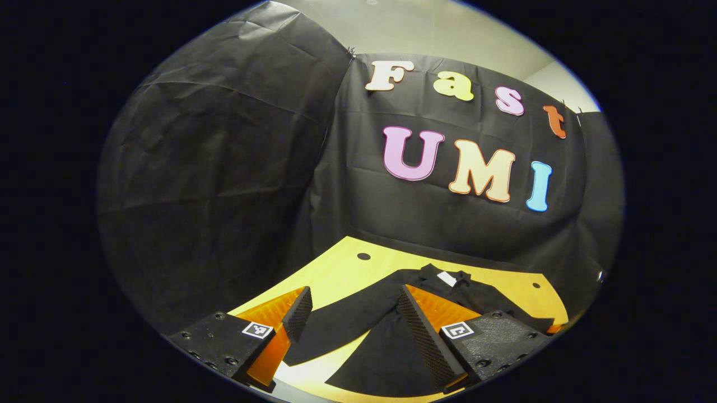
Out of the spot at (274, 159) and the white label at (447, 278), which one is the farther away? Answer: The more distant is the spot at (274, 159).
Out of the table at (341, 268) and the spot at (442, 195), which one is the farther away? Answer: The more distant is the spot at (442, 195).
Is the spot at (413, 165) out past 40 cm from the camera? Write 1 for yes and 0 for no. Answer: 1
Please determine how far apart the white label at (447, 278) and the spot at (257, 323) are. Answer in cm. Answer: My estimate is 56.5 cm.
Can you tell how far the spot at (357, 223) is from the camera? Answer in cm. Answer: 98.8 cm, roughly.
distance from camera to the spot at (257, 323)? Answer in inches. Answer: 2.5 in or so.
